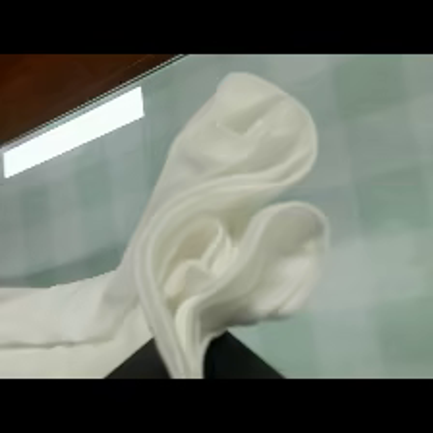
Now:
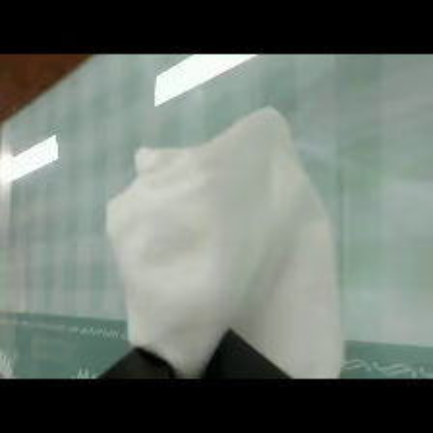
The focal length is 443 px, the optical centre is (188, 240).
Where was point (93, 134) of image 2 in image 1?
out of view
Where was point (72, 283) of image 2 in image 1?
out of view
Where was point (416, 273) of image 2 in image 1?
out of view
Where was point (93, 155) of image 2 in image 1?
out of view
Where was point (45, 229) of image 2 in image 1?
out of view
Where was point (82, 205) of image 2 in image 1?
out of view
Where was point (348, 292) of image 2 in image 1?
out of view
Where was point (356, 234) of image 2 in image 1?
out of view
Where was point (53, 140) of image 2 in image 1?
out of view
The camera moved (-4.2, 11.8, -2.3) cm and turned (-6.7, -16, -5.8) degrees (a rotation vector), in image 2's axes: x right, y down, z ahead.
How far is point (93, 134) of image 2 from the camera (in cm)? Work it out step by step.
Same point in image 1: out of view, so can't triangulate
Depth ≈ 63.8 cm
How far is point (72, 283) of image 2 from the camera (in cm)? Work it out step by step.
Same point in image 1: out of view, so can't triangulate
Depth ≈ 66.5 cm
